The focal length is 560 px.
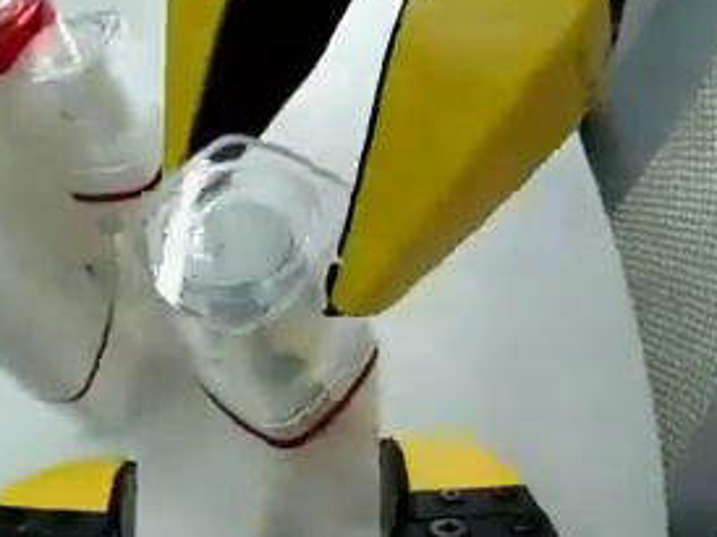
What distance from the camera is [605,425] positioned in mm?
169

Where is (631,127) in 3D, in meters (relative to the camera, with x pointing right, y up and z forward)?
(0.126, 0.057, 0.223)

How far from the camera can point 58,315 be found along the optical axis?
0.14 meters

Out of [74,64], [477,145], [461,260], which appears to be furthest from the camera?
[461,260]

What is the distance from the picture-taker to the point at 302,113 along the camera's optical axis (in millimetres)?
282

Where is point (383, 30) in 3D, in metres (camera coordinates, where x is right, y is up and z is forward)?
(0.020, 0.148, 0.328)

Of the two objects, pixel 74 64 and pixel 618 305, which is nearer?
pixel 74 64

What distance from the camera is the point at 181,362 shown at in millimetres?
198

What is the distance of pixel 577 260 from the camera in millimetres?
210

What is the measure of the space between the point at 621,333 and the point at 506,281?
0.05 metres

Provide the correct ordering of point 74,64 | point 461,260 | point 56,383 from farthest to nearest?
1. point 461,260
2. point 56,383
3. point 74,64

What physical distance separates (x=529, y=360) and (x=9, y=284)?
6.47 inches

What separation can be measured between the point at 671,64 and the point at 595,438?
0.500 feet

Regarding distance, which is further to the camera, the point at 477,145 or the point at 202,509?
the point at 202,509

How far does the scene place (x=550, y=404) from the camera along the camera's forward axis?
17.6 cm

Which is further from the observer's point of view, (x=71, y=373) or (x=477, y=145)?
(x=71, y=373)

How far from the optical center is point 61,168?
0.414ft

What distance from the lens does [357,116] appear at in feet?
0.91

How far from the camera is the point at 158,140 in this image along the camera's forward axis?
13.9 cm

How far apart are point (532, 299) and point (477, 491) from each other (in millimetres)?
117

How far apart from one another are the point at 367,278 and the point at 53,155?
0.10 meters

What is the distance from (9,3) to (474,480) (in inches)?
6.39

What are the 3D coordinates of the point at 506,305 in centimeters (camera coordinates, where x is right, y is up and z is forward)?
(5.5, -1.4, 20.2)
